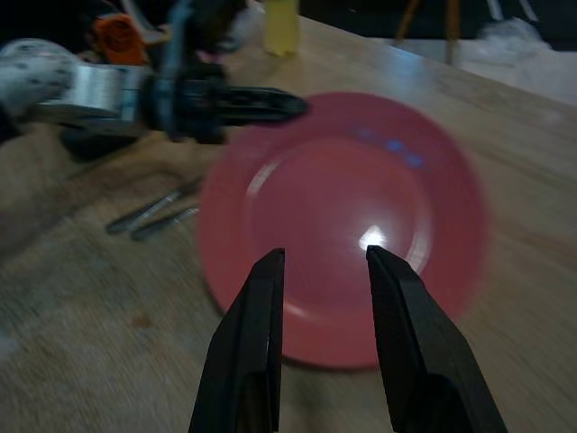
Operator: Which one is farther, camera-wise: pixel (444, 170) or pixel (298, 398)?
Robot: pixel (444, 170)
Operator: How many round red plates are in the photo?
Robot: One
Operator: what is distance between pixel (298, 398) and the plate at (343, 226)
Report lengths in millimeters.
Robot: 129
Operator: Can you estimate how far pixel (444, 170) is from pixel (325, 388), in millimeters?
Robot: 189
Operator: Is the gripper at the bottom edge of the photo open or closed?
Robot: Open
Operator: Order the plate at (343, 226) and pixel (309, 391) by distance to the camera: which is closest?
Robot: pixel (309, 391)
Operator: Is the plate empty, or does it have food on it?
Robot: The plate is empty.
